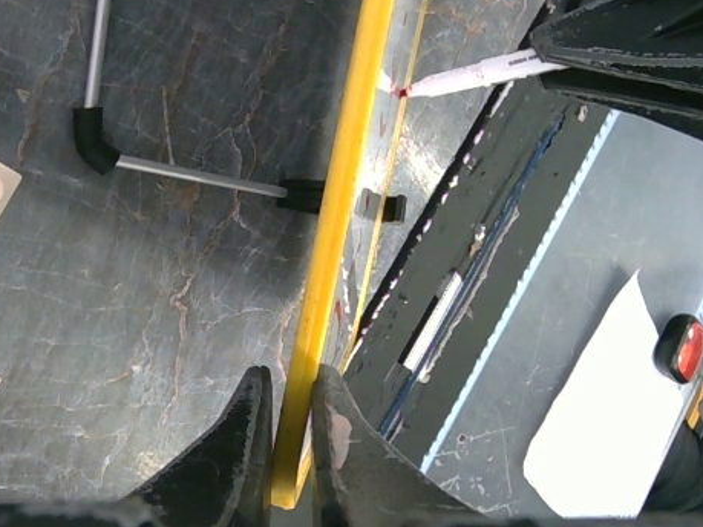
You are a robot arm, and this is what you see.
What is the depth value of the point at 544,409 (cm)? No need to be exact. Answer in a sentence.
From the lens, the point at 544,409 is about 56 cm away.

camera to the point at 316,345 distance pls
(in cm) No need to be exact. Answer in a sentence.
Measured from the camera, the point at 316,345 is 13 cm away.

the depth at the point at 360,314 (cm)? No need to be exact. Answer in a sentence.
The estimated depth of the point at 360,314 from the camera is 38 cm.

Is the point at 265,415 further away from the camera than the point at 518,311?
No

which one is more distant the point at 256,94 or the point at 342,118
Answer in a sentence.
Seen from the camera, of the point at 256,94 and the point at 342,118 the further one is the point at 256,94.

